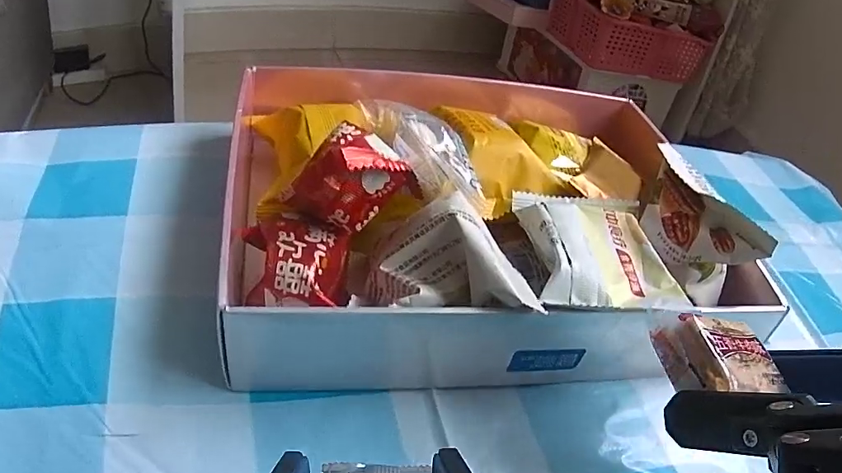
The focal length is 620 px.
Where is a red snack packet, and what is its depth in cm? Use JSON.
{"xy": [354, 172], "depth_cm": 21.9}
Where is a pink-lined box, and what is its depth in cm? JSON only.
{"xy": [266, 347], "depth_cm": 21.5}
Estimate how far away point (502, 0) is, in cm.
107.6
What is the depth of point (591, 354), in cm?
23.9
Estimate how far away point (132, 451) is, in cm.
20.5
